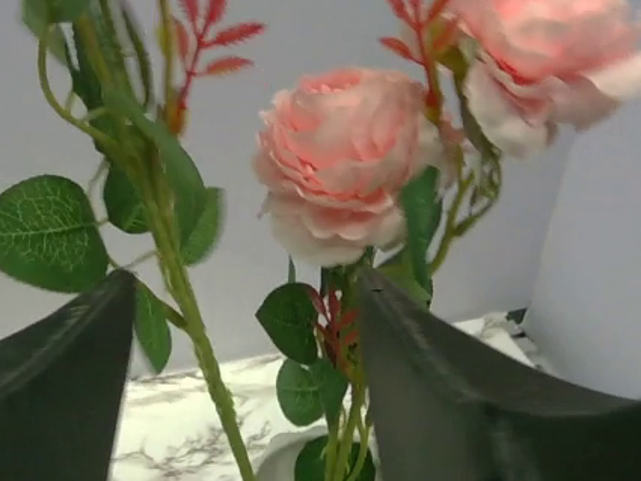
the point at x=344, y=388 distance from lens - 239mm
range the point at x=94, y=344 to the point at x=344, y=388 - 147mm
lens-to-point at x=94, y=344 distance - 107mm
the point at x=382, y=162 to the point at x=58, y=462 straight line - 123mm
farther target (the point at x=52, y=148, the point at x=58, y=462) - The point at x=52, y=148
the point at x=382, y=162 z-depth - 180mm
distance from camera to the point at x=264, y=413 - 581mm
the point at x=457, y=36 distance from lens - 168mm
